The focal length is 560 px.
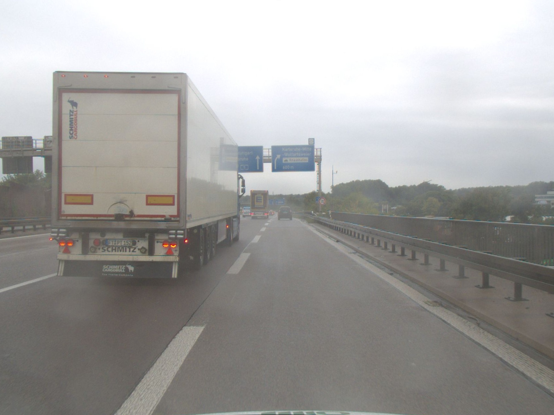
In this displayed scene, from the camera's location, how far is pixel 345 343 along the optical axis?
6405 mm

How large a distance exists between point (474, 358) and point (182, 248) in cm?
547

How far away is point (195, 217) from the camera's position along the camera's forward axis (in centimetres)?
1196

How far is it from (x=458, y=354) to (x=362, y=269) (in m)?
8.12

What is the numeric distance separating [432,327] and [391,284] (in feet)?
13.1

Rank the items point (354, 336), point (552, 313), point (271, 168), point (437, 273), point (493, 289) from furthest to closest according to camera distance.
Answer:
point (271, 168), point (437, 273), point (493, 289), point (552, 313), point (354, 336)

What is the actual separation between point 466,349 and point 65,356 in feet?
14.2

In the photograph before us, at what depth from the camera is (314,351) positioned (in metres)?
5.99

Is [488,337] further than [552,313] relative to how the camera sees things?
No

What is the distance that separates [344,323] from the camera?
7577 mm

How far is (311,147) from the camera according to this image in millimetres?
77609

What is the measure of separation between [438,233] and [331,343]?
10491 millimetres

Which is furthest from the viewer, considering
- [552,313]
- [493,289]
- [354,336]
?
[493,289]

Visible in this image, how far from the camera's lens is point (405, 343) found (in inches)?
252

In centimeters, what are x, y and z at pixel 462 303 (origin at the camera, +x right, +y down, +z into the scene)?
(285, 141, 863)

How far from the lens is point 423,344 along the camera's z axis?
21.0 ft

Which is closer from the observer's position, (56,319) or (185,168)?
(56,319)

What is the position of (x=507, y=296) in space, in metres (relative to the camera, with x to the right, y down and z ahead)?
(3.63, 1.35, 8.84)

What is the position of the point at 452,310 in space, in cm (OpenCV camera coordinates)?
(266, 149, 848)

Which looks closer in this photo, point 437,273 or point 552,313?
point 552,313

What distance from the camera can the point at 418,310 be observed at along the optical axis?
853 centimetres

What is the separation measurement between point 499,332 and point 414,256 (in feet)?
27.2

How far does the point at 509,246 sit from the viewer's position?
1119cm
